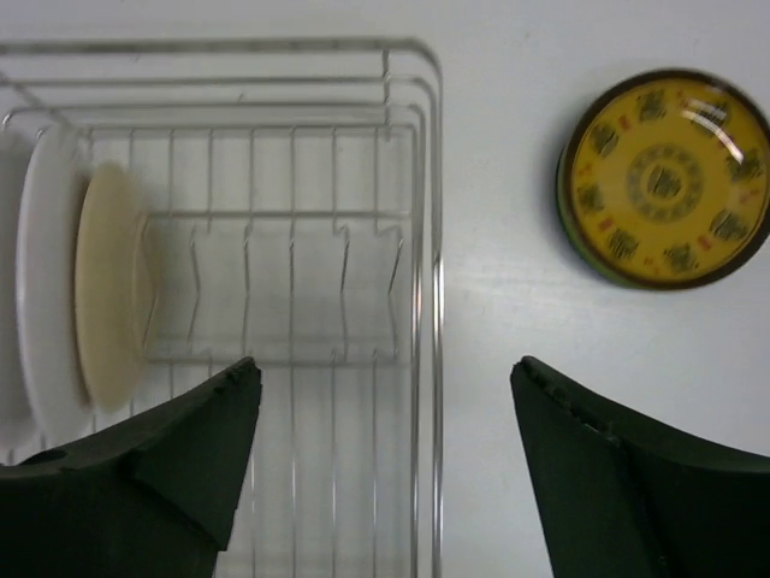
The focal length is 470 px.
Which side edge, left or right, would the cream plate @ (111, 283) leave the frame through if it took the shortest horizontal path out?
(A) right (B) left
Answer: (B) left
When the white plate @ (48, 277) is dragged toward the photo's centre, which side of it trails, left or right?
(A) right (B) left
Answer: (B) left
